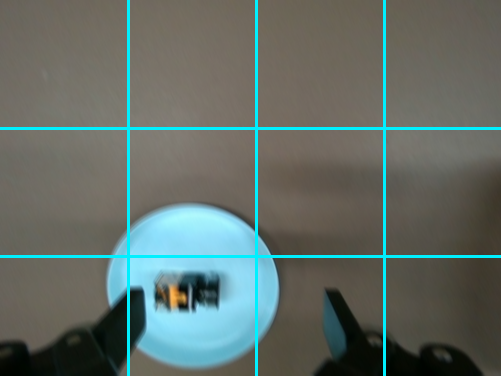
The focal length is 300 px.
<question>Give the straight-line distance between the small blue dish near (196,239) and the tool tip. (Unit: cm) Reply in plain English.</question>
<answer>Distance from the claw tips to the small blue dish near (196,239) is estimated at 18.1 cm.</answer>
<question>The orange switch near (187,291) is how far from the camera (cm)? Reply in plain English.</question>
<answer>The camera is separated from the orange switch near (187,291) by 31.0 cm.</answer>
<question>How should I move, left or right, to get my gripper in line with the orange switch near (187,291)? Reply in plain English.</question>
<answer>With the gripper as reference, the orange switch near (187,291) sits to the left.</answer>
